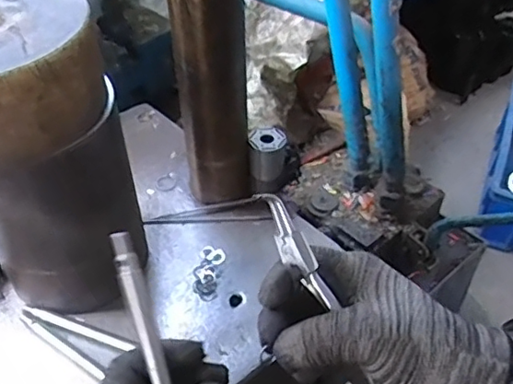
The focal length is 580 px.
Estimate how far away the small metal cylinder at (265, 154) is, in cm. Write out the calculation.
Edges: (267, 127), (267, 182)
True size: about 5.7 cm
Size in the image = 182 - 127 = 55 px
Depth = focal length * true size / size in the image = 580 * 5.7 / 55 = 60.1 cm
